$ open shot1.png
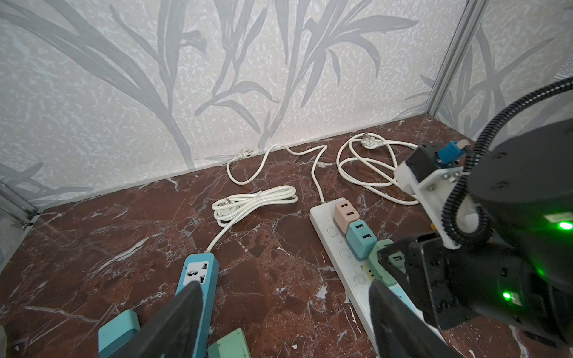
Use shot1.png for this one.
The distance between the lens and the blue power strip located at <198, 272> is 32.1 cm.
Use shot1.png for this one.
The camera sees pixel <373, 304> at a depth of 9.0 cm.
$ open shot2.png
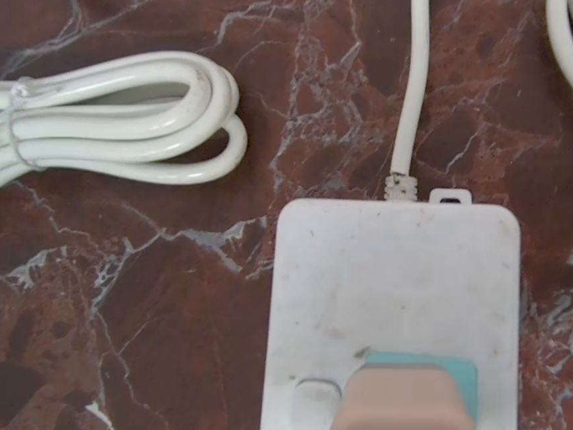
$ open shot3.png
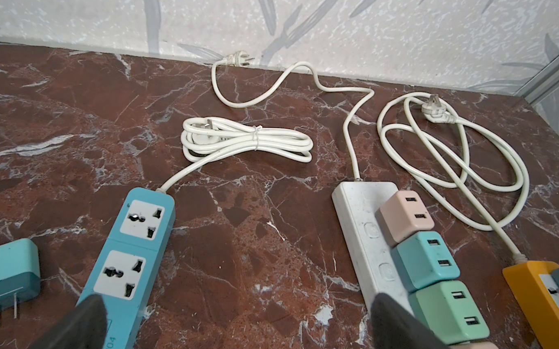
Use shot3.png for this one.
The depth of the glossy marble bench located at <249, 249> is 30.7 cm.
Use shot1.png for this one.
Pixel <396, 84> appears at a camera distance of 62.2 cm.
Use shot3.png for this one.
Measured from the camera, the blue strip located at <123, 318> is 21.3 cm away.
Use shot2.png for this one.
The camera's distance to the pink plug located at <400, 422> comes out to 7.5 cm.
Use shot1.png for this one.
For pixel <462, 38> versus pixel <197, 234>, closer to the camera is pixel <197, 234>.
